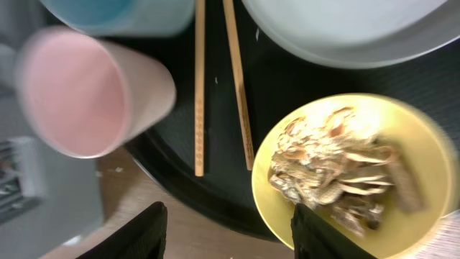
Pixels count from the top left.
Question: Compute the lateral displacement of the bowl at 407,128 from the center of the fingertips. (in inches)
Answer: Maybe 4.4 inches to the right.

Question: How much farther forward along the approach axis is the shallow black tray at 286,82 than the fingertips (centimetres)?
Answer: Estimated 11.4 centimetres.

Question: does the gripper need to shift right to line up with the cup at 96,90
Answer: No

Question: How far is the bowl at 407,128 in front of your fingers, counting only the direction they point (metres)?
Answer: 0.061 metres ahead.

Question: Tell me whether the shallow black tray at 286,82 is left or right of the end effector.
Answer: Right.

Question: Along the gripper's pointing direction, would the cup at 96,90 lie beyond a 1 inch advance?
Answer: Yes

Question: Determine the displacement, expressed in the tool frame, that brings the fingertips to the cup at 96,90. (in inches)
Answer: The hand-frame displacement from the fingertips to the cup at 96,90 is 3.8 inches to the left, 1.0 inches up and 3.6 inches forward.

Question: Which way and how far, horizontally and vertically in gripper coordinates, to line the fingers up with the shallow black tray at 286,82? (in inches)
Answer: Move the gripper 1.8 inches to the right and 1.1 inches up.

